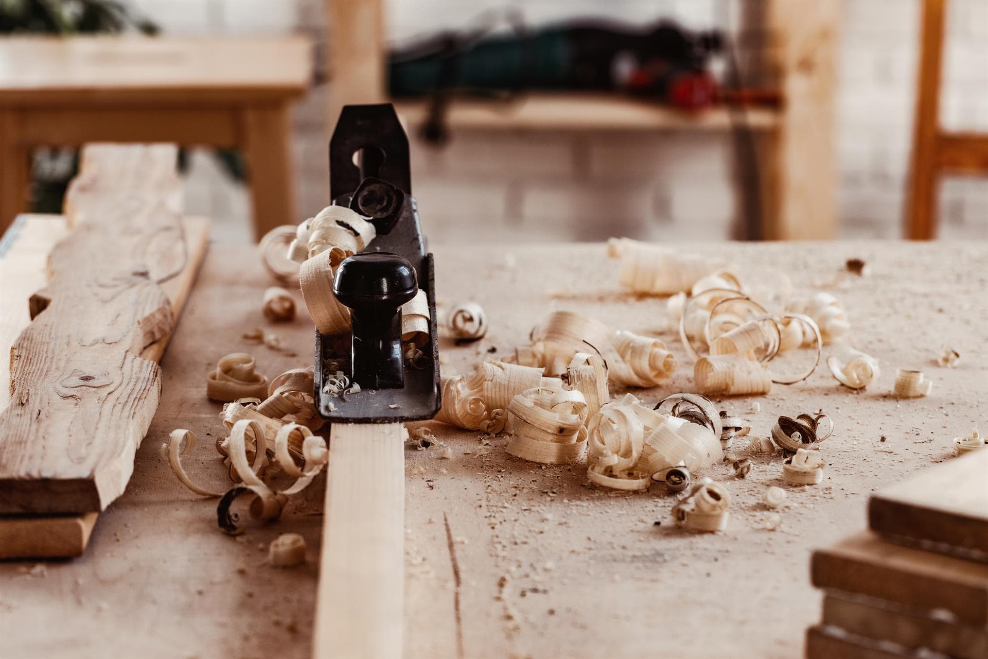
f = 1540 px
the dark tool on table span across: 5 cm.
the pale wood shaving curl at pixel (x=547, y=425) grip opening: 4 cm.
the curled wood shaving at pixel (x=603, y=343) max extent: 9 cm.
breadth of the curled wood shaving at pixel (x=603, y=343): 3 cm.
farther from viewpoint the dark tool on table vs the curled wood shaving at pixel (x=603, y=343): The curled wood shaving.
